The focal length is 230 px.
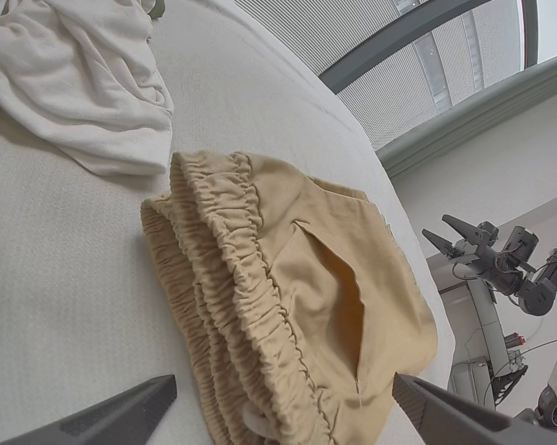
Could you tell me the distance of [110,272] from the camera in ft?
0.268

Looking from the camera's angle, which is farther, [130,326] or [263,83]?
[263,83]

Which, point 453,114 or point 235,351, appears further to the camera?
point 453,114

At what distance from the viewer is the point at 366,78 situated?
1225 mm

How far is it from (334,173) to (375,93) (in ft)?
4.284

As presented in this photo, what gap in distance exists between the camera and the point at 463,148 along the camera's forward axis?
1588 millimetres

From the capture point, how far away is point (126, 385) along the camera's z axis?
0.204 ft

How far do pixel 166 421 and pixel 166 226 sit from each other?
0.264 feet

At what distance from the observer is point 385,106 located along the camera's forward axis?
140.6 centimetres

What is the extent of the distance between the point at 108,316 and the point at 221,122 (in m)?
0.181

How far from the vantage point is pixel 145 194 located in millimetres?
115

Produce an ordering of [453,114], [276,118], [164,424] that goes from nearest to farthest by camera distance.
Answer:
[164,424] < [276,118] < [453,114]

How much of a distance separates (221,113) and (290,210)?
132 millimetres

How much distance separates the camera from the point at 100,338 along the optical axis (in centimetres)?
6.6

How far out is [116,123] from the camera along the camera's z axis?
111 millimetres

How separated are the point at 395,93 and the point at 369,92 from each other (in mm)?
187

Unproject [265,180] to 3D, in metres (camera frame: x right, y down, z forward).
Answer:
(-0.006, -0.021, 0.117)

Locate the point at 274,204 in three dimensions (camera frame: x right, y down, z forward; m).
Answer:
(-0.002, -0.009, 0.115)

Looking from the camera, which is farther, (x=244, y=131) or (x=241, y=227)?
(x=244, y=131)

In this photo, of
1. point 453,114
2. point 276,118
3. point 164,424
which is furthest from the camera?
point 453,114

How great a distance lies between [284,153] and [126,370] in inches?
9.74

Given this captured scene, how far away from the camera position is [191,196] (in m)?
0.083

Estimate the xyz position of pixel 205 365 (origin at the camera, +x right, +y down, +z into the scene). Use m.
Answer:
(-0.031, 0.059, 0.082)
